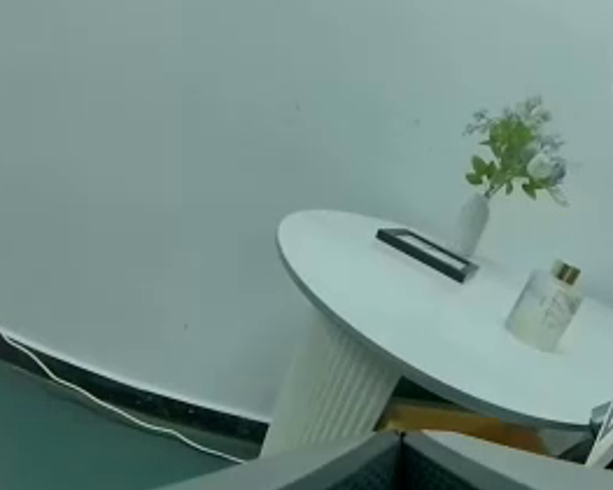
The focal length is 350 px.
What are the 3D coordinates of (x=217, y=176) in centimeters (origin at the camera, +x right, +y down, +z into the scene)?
(-19.3, -14.8, 77.1)

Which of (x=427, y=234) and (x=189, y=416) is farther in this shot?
(x=189, y=416)

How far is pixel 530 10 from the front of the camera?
24.37 inches

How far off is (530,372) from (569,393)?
4.3cm

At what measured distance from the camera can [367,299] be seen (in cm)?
30.9

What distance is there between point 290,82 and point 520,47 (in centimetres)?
52.7

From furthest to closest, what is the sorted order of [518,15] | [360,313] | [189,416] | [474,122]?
1. [189,416]
2. [518,15]
3. [474,122]
4. [360,313]

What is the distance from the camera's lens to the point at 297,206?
0.78 metres

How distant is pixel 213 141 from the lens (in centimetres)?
74.9

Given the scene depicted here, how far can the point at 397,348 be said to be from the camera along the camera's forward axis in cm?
24.1

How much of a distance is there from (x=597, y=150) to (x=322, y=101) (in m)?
0.71

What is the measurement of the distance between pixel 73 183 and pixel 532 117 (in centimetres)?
96.0

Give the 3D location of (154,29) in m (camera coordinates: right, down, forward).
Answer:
(-0.334, -0.448, 0.684)

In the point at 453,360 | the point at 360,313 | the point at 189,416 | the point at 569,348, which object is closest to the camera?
the point at 453,360

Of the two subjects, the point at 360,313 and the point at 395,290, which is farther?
the point at 395,290

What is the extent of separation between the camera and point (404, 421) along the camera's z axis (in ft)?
1.24

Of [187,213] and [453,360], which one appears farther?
[187,213]

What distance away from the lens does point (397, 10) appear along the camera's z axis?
64.9 centimetres

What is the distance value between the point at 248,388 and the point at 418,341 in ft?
2.58

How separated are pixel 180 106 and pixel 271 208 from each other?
0.958ft

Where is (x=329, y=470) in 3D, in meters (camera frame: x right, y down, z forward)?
(0.004, 0.057, 0.079)

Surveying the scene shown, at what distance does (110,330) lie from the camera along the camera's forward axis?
89.7cm

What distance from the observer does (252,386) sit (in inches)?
36.70
